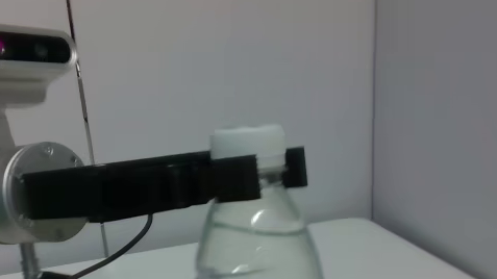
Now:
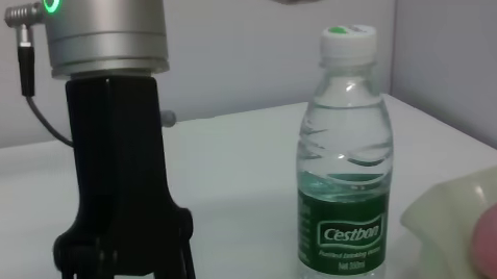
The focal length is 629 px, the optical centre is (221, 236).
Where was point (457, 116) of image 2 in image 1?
[441, 246]
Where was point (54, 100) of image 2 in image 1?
hidden
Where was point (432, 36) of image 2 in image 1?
[411, 168]
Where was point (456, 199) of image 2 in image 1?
out of view
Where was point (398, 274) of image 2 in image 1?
out of view
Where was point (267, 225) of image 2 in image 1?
out of view
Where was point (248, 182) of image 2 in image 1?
out of view
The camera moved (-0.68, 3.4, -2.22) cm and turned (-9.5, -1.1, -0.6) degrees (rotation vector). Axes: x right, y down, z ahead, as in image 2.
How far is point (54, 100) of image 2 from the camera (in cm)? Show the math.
In image 1: hidden, so can't triangulate
Estimated depth ≈ 77.1 cm
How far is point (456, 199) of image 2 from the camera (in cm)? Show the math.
In image 1: out of view, so can't triangulate
Estimated depth ≈ 45.5 cm
